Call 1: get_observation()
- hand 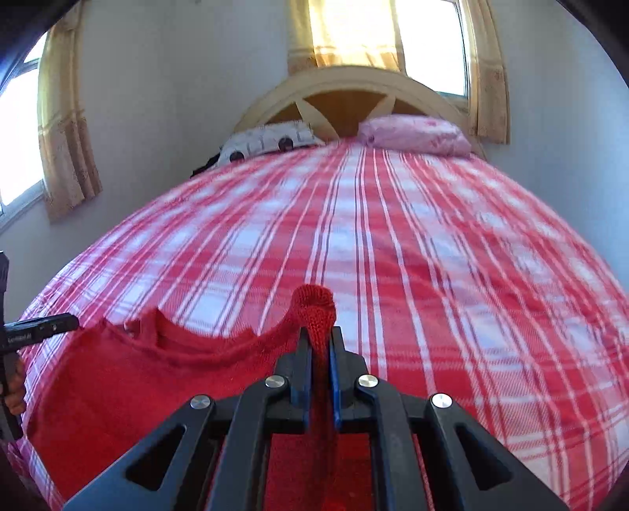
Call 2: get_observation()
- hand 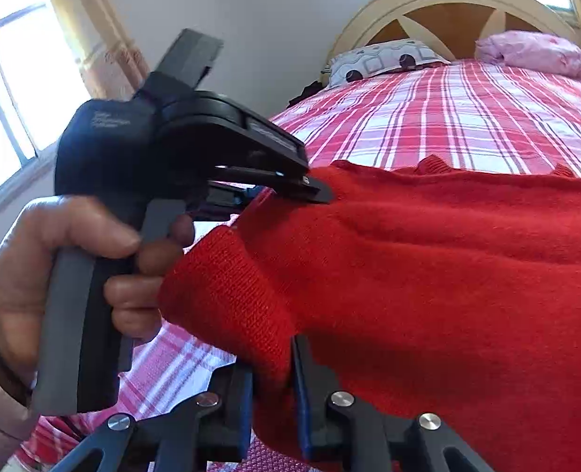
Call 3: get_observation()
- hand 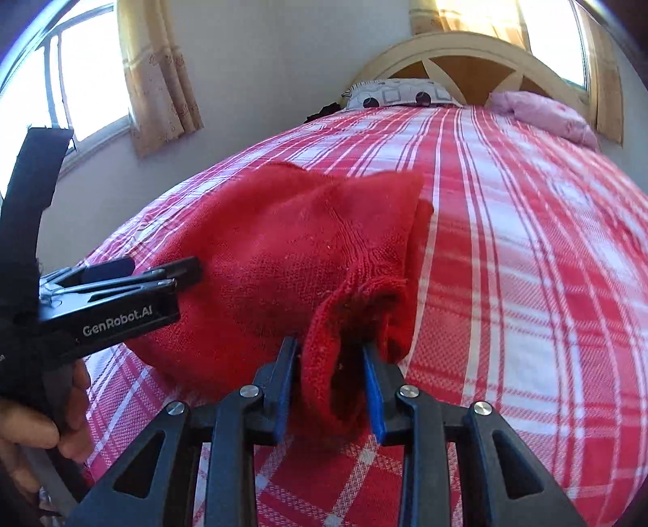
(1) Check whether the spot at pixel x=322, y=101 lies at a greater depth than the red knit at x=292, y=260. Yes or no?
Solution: Yes.
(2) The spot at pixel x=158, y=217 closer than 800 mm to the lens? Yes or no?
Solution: Yes.
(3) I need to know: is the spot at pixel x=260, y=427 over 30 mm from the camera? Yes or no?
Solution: Yes.
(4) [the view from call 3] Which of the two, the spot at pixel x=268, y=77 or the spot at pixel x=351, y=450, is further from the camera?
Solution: spot at pixel x=268, y=77
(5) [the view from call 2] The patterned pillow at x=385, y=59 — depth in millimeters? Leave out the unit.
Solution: 1113
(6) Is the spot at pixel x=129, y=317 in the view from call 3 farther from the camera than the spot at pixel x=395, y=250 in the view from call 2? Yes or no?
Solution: No.
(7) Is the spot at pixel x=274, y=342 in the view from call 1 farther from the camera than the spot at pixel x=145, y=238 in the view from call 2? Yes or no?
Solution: Yes.
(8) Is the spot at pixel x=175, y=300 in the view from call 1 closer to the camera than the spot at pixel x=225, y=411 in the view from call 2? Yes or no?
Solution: No.
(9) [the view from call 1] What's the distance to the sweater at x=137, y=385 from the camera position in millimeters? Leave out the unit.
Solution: 173
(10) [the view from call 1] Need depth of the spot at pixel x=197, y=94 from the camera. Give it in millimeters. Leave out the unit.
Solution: 1422
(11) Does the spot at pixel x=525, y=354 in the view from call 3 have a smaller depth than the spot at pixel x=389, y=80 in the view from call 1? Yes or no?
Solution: Yes.
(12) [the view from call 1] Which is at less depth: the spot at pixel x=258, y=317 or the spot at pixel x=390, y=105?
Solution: spot at pixel x=258, y=317
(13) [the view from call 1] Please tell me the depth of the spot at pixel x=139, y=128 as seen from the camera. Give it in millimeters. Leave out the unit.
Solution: 1210
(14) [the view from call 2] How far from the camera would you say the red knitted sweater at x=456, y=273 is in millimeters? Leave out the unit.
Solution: 138
